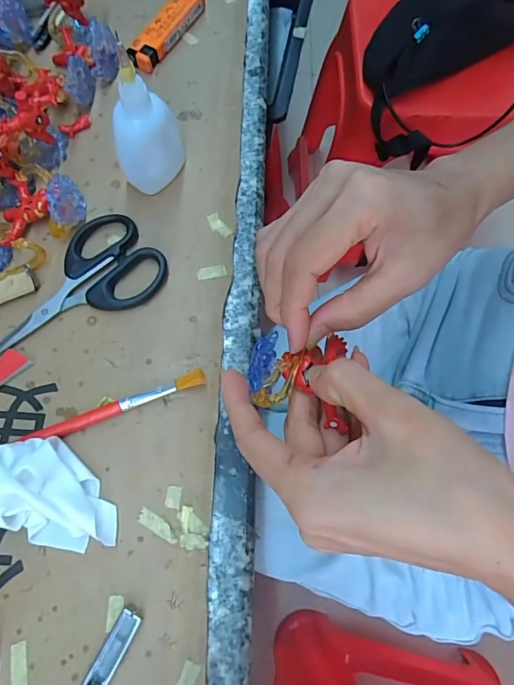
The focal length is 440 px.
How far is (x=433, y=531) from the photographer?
0.16 m

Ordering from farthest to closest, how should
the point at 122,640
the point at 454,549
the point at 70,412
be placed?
the point at 70,412, the point at 122,640, the point at 454,549

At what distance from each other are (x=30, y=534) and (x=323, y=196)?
0.23 metres

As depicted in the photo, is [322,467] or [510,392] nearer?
[322,467]

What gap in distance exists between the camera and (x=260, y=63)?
344mm

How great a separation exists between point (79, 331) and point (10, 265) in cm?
6.9

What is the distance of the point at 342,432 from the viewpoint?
214mm

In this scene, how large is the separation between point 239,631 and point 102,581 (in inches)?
2.94

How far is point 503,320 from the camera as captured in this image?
1.073ft

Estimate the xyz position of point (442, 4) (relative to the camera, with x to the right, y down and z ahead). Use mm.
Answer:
(248, -454, 572)

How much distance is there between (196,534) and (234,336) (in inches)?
4.46

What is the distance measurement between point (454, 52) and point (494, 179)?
55.0 cm

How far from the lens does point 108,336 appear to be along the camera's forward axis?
26.9 centimetres

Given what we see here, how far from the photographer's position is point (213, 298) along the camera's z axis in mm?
277

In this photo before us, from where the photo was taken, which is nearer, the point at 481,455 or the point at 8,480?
the point at 481,455

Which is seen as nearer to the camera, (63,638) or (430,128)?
(63,638)

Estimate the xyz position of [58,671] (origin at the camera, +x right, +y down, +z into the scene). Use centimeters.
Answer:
(-9.7, 15.9, 22.0)

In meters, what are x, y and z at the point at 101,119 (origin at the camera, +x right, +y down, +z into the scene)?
(-0.117, -0.167, 0.317)

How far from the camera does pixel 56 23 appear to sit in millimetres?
334

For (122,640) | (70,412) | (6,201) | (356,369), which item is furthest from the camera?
(6,201)

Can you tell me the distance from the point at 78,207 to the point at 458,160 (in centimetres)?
23.6

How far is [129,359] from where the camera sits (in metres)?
0.26

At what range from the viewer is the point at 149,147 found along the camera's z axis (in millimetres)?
259
